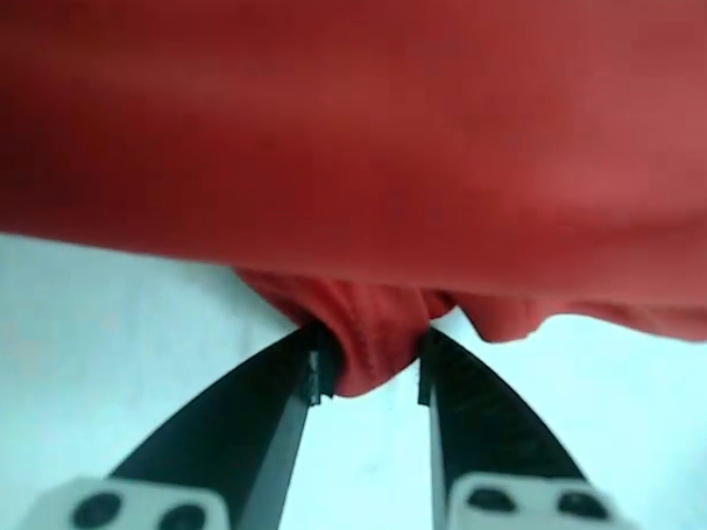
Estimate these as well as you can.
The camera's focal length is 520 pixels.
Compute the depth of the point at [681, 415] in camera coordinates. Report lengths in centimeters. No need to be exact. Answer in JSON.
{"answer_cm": 12}
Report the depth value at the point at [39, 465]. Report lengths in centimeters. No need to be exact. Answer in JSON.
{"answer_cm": 14}
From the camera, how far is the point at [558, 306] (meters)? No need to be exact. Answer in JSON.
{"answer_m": 0.11}
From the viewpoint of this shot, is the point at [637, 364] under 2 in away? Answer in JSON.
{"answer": false}
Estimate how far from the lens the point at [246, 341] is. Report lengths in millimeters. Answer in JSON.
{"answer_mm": 123}
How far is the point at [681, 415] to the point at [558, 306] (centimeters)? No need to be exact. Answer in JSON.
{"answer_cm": 4}
